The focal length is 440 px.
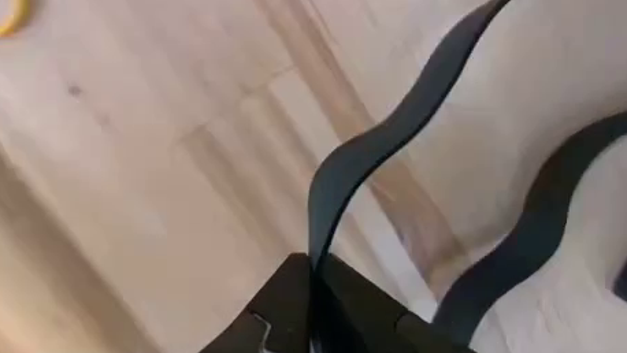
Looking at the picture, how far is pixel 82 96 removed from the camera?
12.7 cm

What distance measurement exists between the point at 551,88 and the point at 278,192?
0.084 meters

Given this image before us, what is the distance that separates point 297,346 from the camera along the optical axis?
0.202ft

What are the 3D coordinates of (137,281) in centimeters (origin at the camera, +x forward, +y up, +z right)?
(14.2, -3.5, -5.9)

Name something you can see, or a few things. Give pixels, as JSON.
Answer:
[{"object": "black band", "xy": [440, 81]}]

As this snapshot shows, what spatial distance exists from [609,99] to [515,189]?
0.117 feet

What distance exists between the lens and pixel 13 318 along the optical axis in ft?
0.469

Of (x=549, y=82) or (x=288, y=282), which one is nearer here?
(x=288, y=282)

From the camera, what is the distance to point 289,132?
132 mm

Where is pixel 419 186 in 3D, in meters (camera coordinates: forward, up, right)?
(0.138, -0.003, 0.032)

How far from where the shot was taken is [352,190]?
134 millimetres

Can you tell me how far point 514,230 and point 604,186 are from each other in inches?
1.15

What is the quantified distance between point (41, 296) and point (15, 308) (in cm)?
1.1

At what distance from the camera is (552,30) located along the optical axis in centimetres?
12.9

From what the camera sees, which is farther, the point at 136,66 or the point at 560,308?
the point at 560,308

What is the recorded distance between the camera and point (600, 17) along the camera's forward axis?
0.129m

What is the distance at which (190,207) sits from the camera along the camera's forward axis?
0.137m
